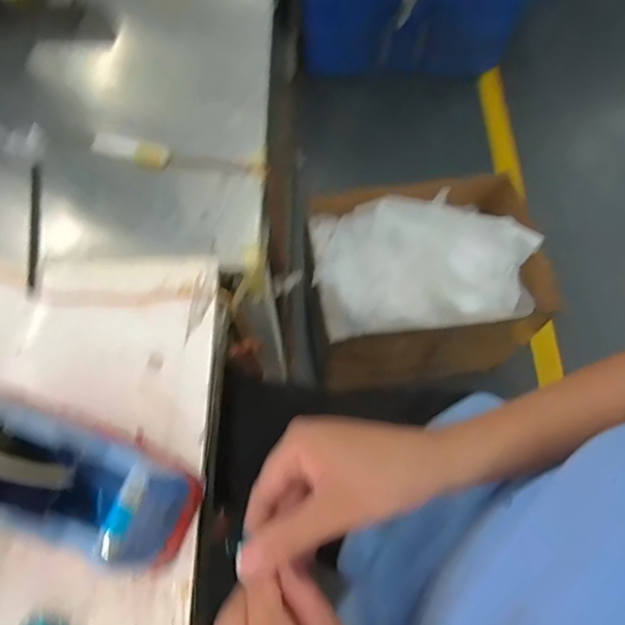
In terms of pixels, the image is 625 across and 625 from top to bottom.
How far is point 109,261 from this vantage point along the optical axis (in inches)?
17.13

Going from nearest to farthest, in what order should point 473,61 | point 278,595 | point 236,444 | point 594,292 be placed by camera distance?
point 278,595 < point 236,444 < point 473,61 < point 594,292

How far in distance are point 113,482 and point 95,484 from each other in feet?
0.04

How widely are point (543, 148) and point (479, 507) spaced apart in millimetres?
1940

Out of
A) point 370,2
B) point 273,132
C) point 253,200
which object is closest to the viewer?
point 253,200

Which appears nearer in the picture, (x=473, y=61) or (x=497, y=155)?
(x=497, y=155)

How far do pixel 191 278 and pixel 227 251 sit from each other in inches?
1.65

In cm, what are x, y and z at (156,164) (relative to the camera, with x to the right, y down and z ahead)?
(-15.4, -14.6, 47.6)

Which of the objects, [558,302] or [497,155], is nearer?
[558,302]

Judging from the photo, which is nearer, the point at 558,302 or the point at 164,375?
the point at 164,375

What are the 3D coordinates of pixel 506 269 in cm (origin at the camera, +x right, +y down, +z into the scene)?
(35.3, -7.9, 87.7)

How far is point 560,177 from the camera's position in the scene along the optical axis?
2.02m

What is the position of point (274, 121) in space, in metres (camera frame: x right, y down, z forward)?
(-0.103, -0.516, 1.301)

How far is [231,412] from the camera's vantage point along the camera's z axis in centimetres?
56.3

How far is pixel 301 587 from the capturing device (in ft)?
0.99

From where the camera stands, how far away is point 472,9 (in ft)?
4.84

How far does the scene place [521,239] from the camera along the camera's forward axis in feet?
2.87

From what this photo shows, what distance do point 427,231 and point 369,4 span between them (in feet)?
3.25

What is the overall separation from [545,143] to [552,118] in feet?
0.33

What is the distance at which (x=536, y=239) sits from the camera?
87.7 cm

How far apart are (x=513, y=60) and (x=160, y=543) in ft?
6.12

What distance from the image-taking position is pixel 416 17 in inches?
59.85

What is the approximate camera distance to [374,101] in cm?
141.7
